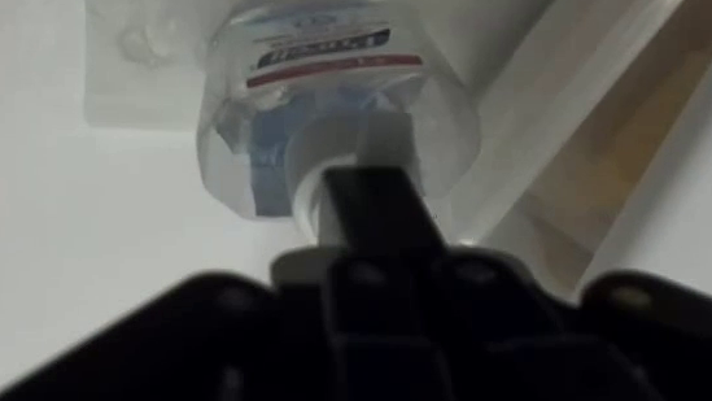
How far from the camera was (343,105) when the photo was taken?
0.23 meters

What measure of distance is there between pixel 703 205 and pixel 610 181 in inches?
4.40

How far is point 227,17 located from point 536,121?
133 millimetres

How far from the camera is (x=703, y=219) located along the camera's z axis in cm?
23.9

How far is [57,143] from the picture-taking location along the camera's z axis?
0.34 meters

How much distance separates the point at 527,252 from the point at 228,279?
0.24m

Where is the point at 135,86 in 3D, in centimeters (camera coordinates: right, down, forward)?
(-8.0, -4.2, 33.9)

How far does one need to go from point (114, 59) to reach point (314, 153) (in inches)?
5.61

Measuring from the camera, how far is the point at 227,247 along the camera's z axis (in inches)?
14.57

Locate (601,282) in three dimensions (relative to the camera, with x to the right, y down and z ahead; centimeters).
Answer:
(3.1, 1.0, 13.2)

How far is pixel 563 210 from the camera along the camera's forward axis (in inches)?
14.23

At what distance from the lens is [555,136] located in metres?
0.24

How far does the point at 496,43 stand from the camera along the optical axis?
1.136 ft

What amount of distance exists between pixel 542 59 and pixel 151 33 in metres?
0.13

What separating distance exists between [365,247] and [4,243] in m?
0.26

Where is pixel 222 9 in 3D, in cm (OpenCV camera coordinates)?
(-4.7, -6.8, 33.1)

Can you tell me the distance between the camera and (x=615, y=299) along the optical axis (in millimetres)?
128

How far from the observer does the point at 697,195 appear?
23.7cm
